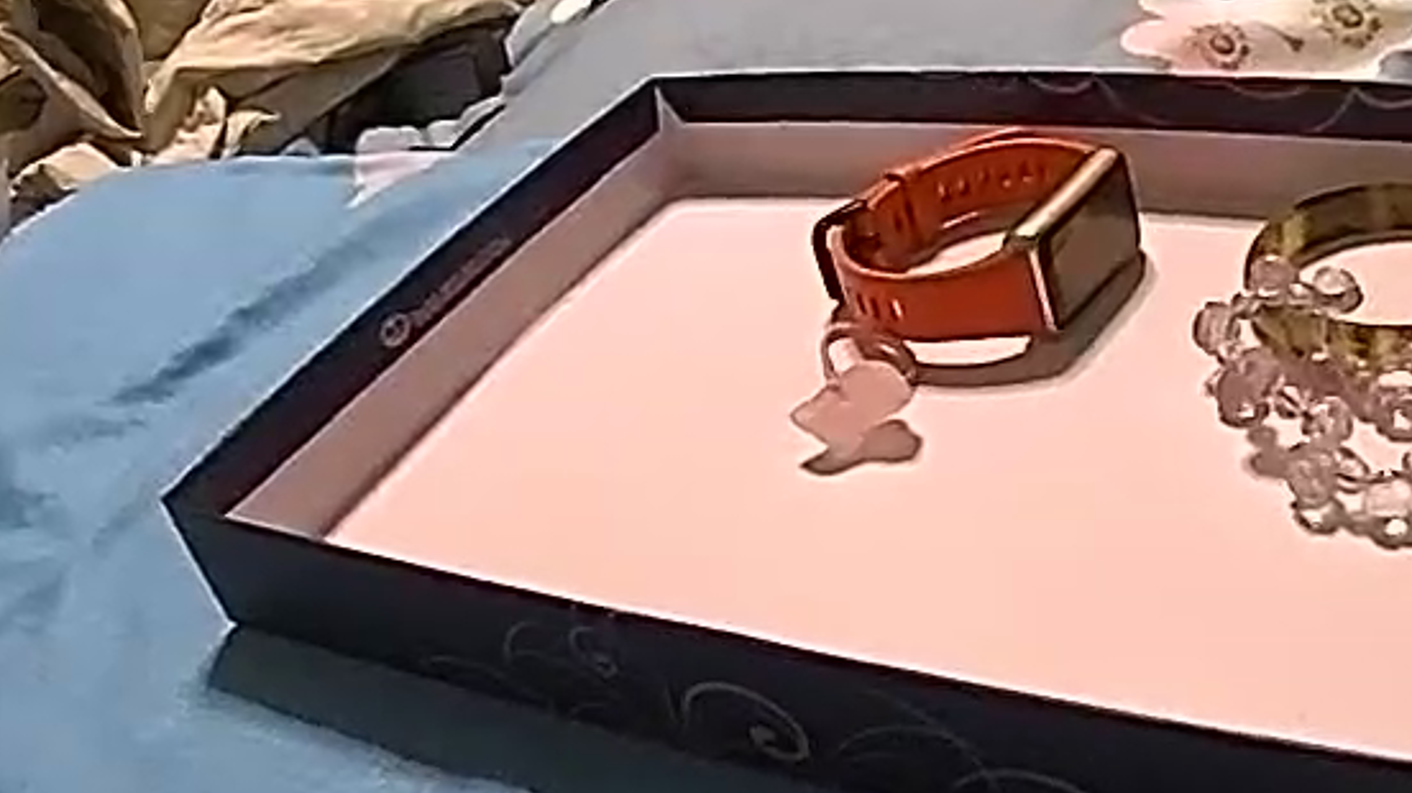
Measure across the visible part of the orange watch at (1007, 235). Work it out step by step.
Physical size ≈ 6.9 cm
Opposite edges: (816, 245), (1135, 229)
Size in pixels = sqrt((1135 - 816)^2 + (245 - 229)^2) = 319 px
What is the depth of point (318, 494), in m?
0.32
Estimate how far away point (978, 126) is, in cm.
37.1
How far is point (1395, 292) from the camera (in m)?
0.31
